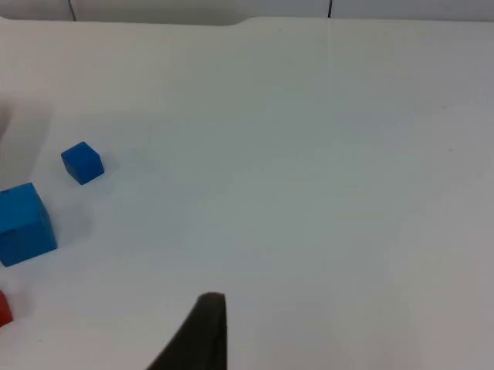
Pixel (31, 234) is 3.3 centimeters above the table.
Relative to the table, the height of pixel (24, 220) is 4.9 centimeters.
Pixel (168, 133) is 0.0 centimeters above the table.
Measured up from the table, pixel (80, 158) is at 2.8 centimeters.
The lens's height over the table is 38.8 centimeters.
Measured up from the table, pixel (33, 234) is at 3.2 centimeters.
